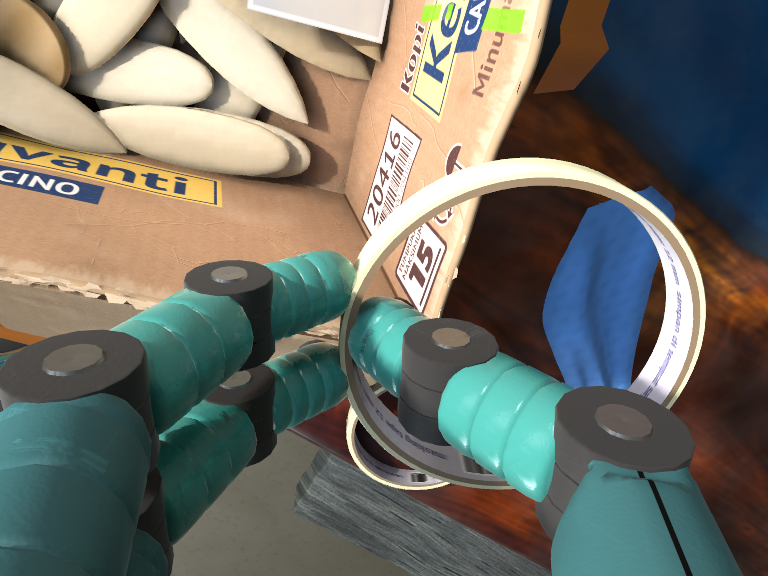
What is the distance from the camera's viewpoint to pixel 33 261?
16.6cm

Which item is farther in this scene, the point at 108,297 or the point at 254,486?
the point at 254,486

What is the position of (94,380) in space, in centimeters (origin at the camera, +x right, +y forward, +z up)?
(-3.6, 6.9, -1.2)

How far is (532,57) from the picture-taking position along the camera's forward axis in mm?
139

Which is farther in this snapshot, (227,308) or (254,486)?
(254,486)

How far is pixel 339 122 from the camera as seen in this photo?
24.0 cm

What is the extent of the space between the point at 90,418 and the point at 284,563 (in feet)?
5.343

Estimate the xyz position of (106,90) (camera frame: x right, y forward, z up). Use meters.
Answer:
(-0.112, 0.222, 0.080)

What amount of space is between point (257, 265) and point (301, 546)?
154.1 centimetres

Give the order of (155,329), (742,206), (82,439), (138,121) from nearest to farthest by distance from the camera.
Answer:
1. (82,439)
2. (155,329)
3. (138,121)
4. (742,206)

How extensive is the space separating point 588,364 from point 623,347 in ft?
0.070

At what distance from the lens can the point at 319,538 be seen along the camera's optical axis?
4.785 feet

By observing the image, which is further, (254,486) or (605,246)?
(254,486)

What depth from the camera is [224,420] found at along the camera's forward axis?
0.101 meters

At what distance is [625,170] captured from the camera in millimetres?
259

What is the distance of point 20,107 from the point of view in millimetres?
213

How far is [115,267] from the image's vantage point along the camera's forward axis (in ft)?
0.569

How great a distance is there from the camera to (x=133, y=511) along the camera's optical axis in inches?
2.42

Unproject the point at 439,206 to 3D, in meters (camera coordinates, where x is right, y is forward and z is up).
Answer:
(0.011, 0.109, 0.016)

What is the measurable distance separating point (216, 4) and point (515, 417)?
0.195 metres

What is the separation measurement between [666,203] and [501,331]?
10.2 cm

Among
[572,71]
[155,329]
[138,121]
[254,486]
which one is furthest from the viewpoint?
[254,486]

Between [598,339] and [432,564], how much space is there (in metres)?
0.654
